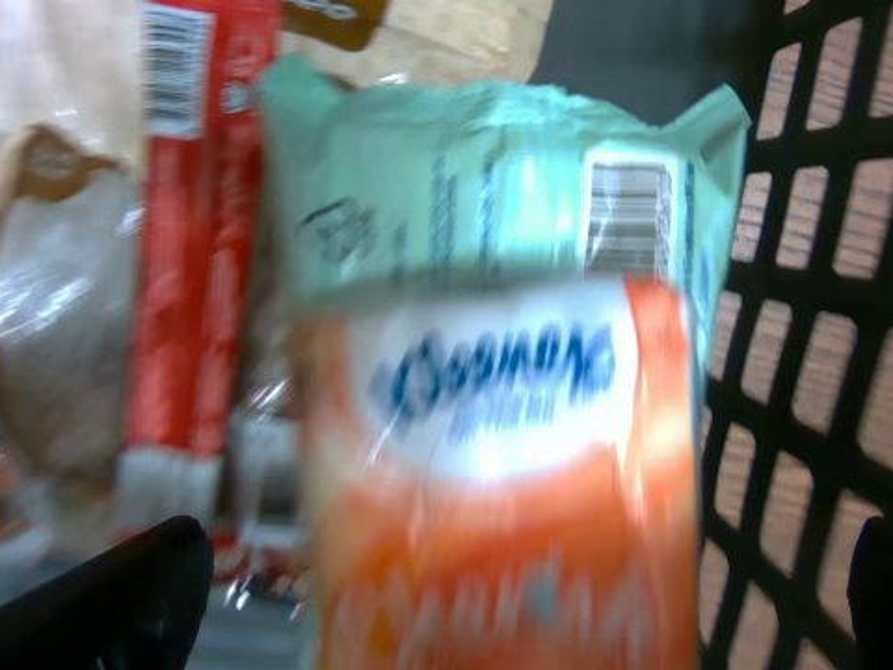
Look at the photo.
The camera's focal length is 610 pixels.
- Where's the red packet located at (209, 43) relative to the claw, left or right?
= left
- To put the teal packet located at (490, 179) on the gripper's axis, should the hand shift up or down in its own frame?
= up
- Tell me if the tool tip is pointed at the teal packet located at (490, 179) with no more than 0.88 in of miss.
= no
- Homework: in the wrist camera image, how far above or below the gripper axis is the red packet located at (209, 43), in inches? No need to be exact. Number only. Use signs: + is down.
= -3
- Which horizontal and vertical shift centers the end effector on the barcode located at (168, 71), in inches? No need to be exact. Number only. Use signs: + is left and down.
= +4, -3
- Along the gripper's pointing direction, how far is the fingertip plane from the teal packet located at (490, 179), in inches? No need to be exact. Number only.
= 1
